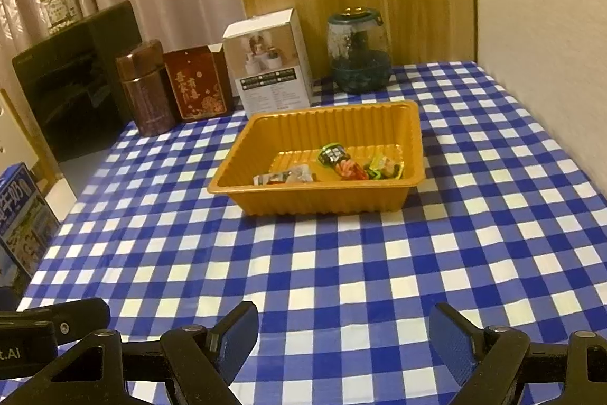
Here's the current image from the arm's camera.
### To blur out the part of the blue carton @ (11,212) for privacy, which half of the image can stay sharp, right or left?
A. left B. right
B. right

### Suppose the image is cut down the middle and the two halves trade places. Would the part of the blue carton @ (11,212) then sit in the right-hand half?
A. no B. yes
B. yes

